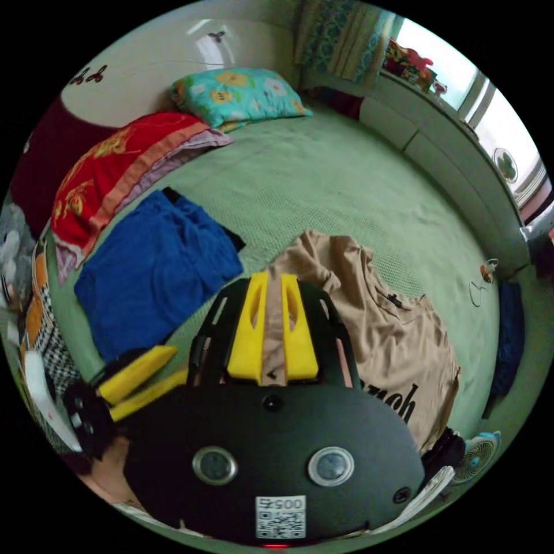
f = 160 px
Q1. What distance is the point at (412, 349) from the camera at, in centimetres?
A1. 24.9

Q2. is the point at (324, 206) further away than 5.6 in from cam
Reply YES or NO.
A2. YES

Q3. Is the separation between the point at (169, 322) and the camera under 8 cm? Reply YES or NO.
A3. NO

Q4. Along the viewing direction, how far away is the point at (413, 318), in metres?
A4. 0.270

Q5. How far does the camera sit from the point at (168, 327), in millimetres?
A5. 205

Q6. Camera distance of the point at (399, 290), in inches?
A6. 11.7

